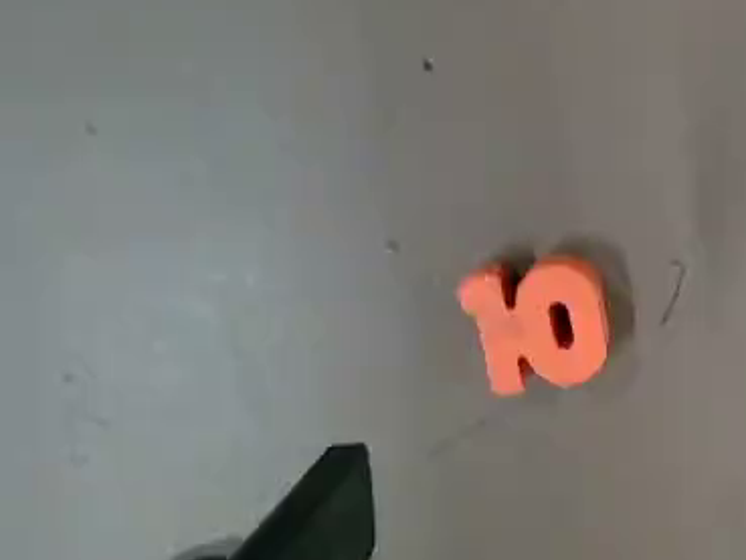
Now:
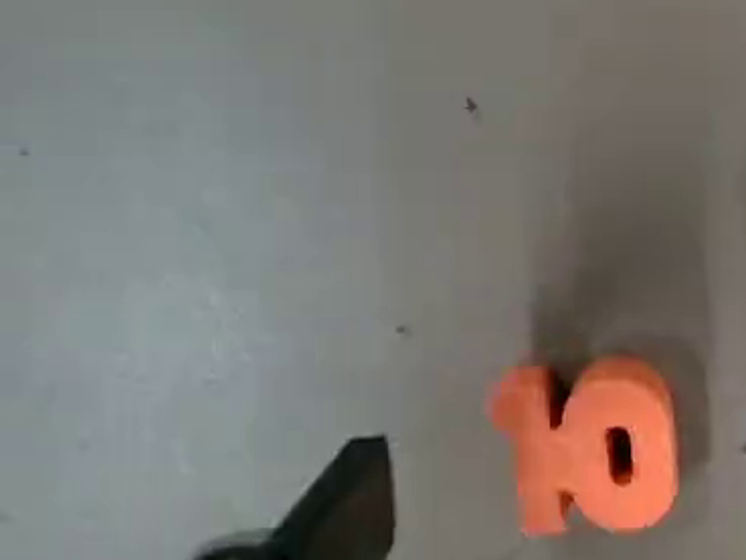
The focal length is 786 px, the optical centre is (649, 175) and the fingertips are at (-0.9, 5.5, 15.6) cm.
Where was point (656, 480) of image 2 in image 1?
[591, 342]
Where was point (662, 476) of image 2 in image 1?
[595, 338]
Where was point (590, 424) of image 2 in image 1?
[537, 302]
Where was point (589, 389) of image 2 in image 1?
[535, 275]
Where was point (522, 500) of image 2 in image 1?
[489, 367]
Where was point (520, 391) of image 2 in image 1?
[483, 281]
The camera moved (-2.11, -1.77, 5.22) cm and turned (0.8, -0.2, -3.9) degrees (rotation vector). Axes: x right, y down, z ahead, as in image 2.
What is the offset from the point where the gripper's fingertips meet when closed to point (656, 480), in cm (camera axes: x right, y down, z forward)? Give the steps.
In image 1: (591, 342)
Lens distortion: small
Without the rotation = (591, 342) rotated by (-0.8, 0.2, 3.9) degrees = (582, 349)
Parallax in y = 349 - 480 = -131 px
Pixels from centre = 349 - 175 = 174 px
Depth = (focal length * move down - pixels from centre * move ahead) / parallax = (786 * (-1.77) - 174 * 5.22) / (-131) = (-1391.22 - 908.28) / (-131) = -2299.5 / (-131) = 17.6 cm
Right of the camera = (x - centre x) * depth / focal length = (656 - 649) * 17.6 / 786 = 0.2 cm
Down from the camera = (y - centre y) * depth / focal length = (480 - 175) * 17.6 / 786 = 6.8 cm
From the fingertips = (right, down, depth) - fingertips = (0.2, 6.8, 17.6) - (-0.9, 5.5, 15.6) = (1.1, 1.3, 2.0) cm
Would closing now pinch that exact spot? no
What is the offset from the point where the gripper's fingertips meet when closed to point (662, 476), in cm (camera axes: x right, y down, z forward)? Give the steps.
In image 1: (595, 338)
Lens distortion: small
Without the rotation = (595, 338) rotated by (-0.8, 0.2, 3.9) degrees = (586, 345)
Parallax in y = 345 - 476 = -131 px
Pixels from centre = 345 - 175 = 170 px
Depth = (focal length * move down - pixels from centre * move ahead) / parallax = (786 * (-1.77) - 170 * 5.22) / (-131) = (-1391.22 - 887.4) / (-131) = -2278.62 / (-131) = 17.4 cm
Right of the camera = (x - centre x) * depth / focal length = (662 - 649) * 17.4 / 786 = 0.3 cm
Down from the camera = (y - centre y) * depth / focal length = (476 - 175) * 17.4 / 786 = 6.7 cm
From the fingertips = (right, down, depth) - fingertips = (0.3, 6.7, 17.4) - (-0.9, 5.5, 15.6) = (1.2, 1.2, 1.8) cm
Would closing now pinch that exact spot? no
